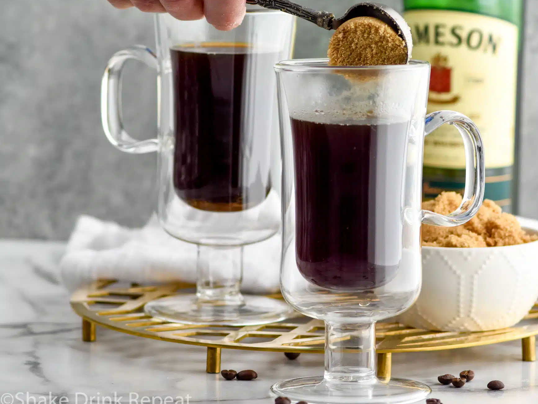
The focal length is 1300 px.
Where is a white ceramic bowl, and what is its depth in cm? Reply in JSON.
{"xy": [478, 286], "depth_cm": 67.8}
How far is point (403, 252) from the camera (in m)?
0.618
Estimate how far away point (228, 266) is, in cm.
75.1
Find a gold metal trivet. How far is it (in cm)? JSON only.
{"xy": [290, 333], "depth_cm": 67.7}
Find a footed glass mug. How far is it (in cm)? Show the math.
Pixel: (358, 213)
Edges: (350, 403), (364, 68)
Apparent size = √((364 − 350)² + (403 − 68)²) = 335 px
Physical size ≈ 15.7 cm
Distance = focal length × physical size ÷ apparent size = 1300 × 15.7 ÷ 335 = 60.9 cm
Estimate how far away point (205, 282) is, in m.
0.752
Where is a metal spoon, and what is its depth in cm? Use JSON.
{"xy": [329, 17], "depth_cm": 63.1}
